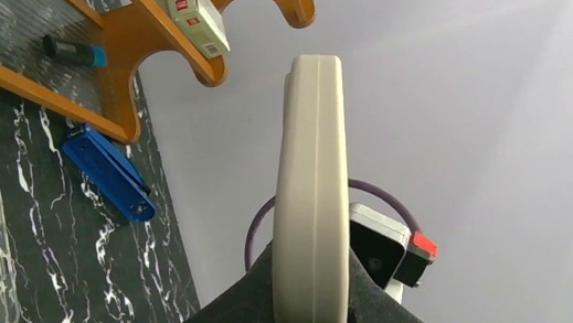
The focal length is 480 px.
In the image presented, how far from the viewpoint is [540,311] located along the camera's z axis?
716 millimetres

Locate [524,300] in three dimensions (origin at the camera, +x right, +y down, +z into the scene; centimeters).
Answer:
(38.1, 22.2, 72.2)

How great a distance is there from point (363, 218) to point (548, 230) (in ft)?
1.957

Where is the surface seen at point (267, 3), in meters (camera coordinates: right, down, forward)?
(-0.031, -0.273, 0.854)

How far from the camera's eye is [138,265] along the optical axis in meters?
0.619

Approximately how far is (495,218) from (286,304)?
74.8cm

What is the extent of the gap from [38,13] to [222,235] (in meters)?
0.422

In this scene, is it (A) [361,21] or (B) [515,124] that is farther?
(A) [361,21]

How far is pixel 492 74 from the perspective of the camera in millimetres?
776

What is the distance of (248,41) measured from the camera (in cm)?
85.1

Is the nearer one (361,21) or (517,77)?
(517,77)

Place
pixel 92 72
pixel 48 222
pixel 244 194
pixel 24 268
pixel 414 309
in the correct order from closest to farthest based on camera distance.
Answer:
pixel 24 268, pixel 48 222, pixel 92 72, pixel 414 309, pixel 244 194

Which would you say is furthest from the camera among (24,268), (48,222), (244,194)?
(244,194)

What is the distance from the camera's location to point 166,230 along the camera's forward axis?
0.737 meters

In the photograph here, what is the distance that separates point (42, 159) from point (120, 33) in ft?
0.793

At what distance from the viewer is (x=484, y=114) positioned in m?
0.770

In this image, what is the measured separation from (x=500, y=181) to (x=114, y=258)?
1.920 ft

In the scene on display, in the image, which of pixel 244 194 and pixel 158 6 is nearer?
pixel 158 6

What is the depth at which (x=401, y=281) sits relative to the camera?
0.271 meters

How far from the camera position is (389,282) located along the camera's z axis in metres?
0.272

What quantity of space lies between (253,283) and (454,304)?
2.372ft

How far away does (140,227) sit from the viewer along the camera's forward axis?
0.658 m

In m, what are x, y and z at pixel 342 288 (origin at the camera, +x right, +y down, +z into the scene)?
(0.010, 0.022, 0.081)
